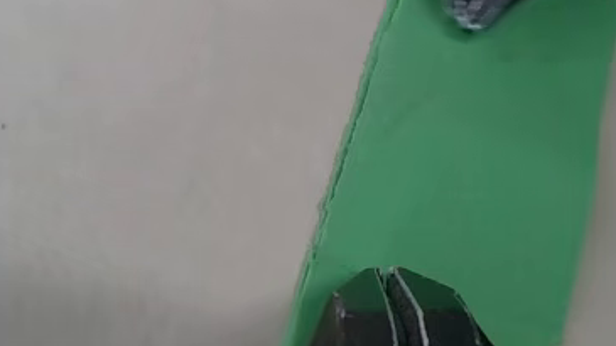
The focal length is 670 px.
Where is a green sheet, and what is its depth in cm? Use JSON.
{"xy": [461, 184], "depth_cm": 11.9}
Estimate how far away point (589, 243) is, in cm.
11.9
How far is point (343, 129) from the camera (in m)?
0.123
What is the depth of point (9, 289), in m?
0.104
